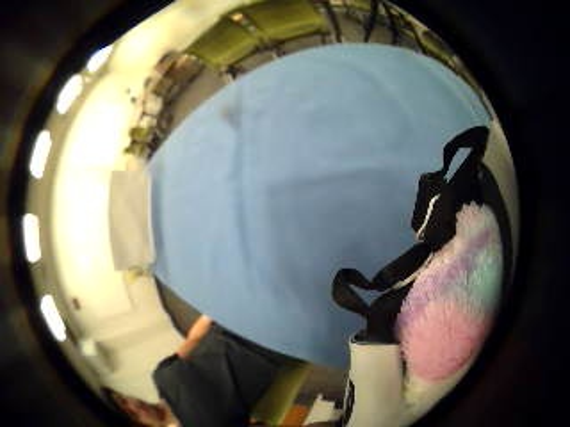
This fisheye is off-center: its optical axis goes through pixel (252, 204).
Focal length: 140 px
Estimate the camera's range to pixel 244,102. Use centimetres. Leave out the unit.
18.3

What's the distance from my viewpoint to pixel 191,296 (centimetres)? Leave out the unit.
25.5

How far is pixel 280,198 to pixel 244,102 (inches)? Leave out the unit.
6.4

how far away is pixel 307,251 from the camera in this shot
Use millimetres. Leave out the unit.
126

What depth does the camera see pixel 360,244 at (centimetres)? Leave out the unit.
9.6

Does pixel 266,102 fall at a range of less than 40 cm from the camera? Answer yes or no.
yes

